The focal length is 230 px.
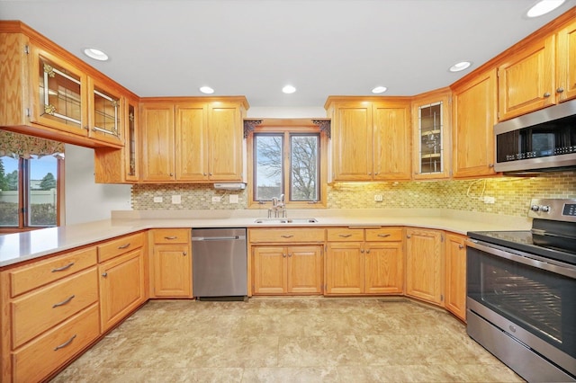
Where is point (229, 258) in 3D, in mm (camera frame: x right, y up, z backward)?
(-627, -724, -2531)

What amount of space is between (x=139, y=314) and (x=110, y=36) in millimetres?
2414

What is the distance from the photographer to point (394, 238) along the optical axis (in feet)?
8.41

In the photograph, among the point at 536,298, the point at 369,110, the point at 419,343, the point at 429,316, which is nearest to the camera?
the point at 536,298

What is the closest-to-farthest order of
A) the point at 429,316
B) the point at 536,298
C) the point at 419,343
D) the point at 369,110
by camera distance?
1. the point at 536,298
2. the point at 419,343
3. the point at 429,316
4. the point at 369,110

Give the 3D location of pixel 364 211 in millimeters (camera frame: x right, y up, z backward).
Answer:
(1008, -268, -3107)

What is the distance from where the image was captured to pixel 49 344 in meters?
1.48

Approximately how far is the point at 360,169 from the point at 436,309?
5.39ft

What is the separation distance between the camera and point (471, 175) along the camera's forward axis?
2.28m

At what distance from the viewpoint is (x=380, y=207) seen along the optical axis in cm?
311

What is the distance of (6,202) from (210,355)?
3930 millimetres

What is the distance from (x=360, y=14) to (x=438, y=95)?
1.65 metres

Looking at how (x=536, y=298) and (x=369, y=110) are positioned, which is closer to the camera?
(x=536, y=298)

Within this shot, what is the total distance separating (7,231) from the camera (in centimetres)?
331

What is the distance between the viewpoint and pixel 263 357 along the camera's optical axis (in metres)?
1.72

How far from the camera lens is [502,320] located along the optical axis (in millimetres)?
1625

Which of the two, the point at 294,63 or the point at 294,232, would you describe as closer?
the point at 294,63

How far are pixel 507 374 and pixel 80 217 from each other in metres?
4.44

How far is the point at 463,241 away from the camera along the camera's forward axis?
2061mm

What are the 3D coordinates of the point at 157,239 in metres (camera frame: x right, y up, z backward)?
(-1.41, -0.52, -2.52)

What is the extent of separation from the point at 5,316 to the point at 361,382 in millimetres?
2073

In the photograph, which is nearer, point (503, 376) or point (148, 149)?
point (503, 376)

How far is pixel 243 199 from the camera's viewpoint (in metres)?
3.09
